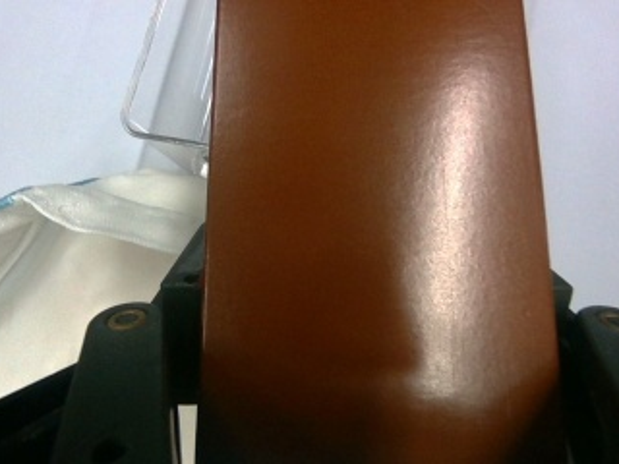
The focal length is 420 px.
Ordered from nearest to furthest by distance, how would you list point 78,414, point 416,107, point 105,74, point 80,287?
point 78,414 < point 416,107 < point 80,287 < point 105,74

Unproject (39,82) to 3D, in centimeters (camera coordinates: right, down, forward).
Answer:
(-18.9, -10.5, 28.9)

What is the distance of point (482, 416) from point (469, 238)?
0.096 ft

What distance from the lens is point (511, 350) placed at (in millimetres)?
69

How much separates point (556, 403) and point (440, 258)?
0.030m

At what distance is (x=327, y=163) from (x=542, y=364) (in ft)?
0.161

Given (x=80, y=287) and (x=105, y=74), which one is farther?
(x=105, y=74)

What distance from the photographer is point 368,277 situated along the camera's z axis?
7.1cm

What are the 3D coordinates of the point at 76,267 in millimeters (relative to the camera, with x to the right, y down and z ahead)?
(-124, 19, 221)

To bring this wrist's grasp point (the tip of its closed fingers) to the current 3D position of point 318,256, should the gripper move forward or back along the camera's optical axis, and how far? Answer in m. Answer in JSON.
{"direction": "back", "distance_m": 0.041}

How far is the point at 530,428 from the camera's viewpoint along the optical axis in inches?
2.67

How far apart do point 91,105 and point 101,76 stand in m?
0.022

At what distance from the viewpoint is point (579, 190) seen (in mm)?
238

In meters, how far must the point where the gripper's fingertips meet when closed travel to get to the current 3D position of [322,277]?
0.042

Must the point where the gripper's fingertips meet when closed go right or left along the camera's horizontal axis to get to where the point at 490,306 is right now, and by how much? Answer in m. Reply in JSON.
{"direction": "right", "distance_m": 0.021}

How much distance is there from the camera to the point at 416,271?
0.233 ft

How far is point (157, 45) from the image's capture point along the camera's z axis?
0.280 meters

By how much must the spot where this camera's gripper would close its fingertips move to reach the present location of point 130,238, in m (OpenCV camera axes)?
(-0.072, -0.004, 0.032)

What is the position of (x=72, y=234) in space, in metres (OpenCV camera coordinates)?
(-0.122, 0.002, 0.213)

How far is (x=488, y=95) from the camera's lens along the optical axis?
0.075m

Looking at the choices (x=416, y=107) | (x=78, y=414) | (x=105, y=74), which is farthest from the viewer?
(x=105, y=74)

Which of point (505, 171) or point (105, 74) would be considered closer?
point (505, 171)

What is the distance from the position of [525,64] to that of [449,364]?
0.055 m

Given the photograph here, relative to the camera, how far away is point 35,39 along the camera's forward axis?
29.4 cm

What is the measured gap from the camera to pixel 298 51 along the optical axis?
7.6cm

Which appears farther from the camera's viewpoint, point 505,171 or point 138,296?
point 138,296

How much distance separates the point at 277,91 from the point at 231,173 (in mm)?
17
